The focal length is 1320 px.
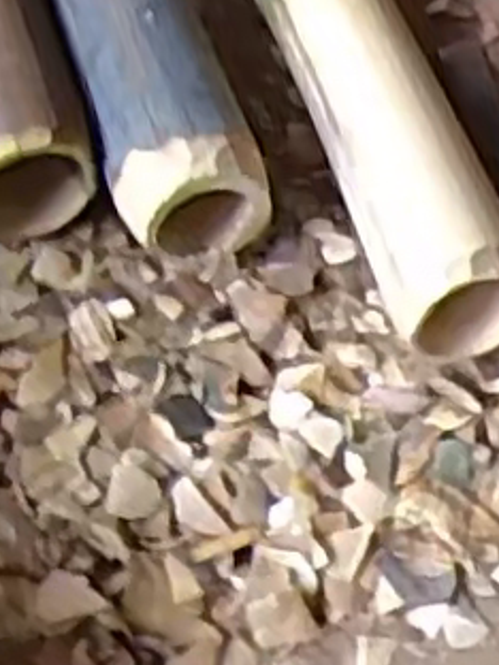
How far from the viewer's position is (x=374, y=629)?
45.7cm

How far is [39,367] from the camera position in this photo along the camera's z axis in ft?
1.637

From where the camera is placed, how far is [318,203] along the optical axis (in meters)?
0.559

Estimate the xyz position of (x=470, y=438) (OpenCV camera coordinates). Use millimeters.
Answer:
(82, 39, 490)

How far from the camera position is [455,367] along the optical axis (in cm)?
51.2

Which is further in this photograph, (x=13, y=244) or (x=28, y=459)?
(x=13, y=244)

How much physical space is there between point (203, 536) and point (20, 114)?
0.175 meters

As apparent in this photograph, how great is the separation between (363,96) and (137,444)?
0.531 feet

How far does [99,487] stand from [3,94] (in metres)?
0.156

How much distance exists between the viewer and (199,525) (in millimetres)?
468

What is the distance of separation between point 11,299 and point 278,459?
124mm

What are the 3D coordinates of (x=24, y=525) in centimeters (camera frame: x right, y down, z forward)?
(-7.7, 6.6, 45.8)

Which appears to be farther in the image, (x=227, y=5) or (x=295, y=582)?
(x=227, y=5)

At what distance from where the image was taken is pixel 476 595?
1.520ft

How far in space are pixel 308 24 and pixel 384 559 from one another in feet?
0.736

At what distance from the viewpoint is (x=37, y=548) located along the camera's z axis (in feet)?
1.490

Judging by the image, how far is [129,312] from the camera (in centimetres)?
51.8

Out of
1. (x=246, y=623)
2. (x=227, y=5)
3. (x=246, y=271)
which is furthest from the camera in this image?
(x=227, y=5)

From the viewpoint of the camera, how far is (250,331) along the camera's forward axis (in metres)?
0.519

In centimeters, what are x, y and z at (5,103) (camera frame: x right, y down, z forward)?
(-9.5, -8.9, 50.6)

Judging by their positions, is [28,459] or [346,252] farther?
[346,252]

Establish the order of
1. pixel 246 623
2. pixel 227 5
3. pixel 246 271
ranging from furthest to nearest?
pixel 227 5, pixel 246 271, pixel 246 623

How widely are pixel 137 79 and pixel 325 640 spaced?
224 mm
